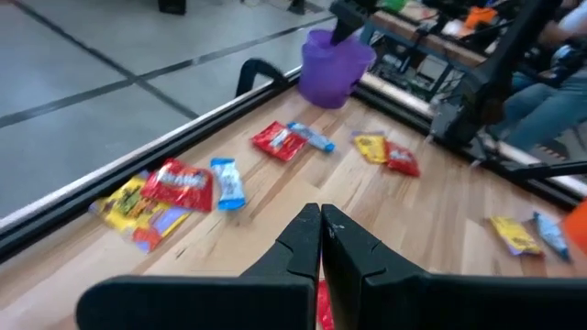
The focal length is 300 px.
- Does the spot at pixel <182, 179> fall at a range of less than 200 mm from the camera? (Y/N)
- N.
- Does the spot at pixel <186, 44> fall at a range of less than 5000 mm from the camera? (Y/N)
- Y.
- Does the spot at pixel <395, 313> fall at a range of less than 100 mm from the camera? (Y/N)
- Y.
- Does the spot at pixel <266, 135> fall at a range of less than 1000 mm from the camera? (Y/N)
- Y.
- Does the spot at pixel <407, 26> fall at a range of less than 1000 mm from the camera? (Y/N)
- N.
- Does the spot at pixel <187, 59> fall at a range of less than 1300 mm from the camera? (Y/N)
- N.
